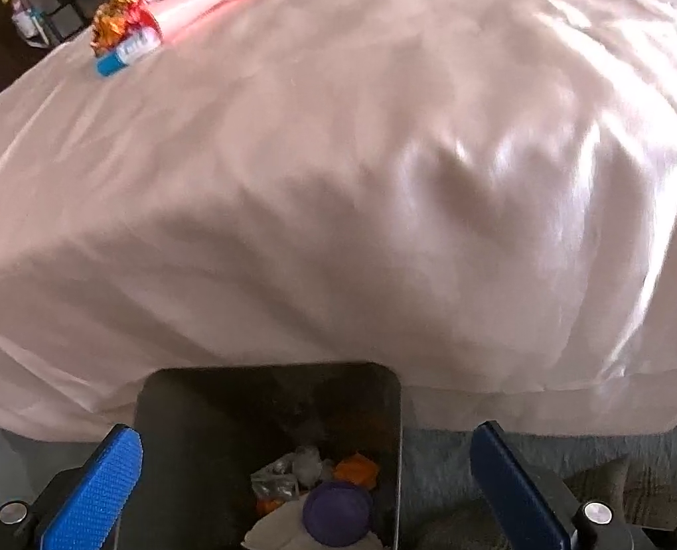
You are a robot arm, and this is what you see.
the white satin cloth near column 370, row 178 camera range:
4.9 in.
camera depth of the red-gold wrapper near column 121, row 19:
9.7 in.
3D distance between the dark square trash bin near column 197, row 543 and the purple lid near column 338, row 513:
5.8 in.
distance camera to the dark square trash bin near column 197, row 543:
11.3 in.
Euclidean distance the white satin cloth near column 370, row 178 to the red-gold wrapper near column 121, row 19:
11.0 in.
